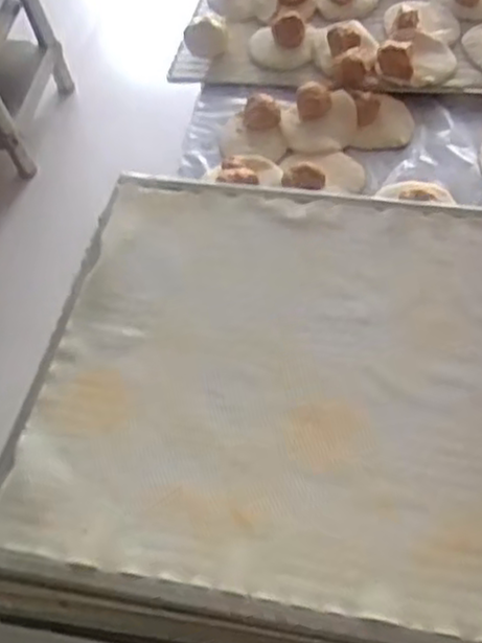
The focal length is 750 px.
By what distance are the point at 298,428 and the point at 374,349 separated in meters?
0.094

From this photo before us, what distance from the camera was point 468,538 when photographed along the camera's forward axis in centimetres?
53.4

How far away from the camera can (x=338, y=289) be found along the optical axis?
66.9 cm

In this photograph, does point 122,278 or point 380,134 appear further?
point 380,134

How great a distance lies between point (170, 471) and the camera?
0.601 meters

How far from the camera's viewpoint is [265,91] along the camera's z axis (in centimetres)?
88.5

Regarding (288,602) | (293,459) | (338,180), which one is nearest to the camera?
(288,602)

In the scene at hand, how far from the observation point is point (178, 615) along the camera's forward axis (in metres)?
0.547

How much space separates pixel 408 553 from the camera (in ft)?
1.759

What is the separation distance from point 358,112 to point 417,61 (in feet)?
0.330

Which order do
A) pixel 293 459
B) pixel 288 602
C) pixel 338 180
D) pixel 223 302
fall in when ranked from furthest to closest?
pixel 338 180, pixel 223 302, pixel 293 459, pixel 288 602

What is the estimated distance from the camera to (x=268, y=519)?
0.566m

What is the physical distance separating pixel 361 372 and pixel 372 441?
6.2 cm

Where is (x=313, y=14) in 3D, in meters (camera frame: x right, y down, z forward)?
(0.094, -0.398, 0.961)

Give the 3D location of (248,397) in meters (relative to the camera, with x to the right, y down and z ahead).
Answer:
(0.007, 0.064, 0.628)

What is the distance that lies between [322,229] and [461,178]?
0.192m

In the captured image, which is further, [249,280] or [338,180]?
[338,180]

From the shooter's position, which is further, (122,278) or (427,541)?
(122,278)

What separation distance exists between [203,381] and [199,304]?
0.079 m

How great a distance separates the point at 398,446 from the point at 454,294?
0.150 metres

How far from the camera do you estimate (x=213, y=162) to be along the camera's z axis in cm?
86.7

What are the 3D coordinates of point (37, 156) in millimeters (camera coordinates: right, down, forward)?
(-539, -441, 2046)

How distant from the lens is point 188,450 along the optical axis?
607mm
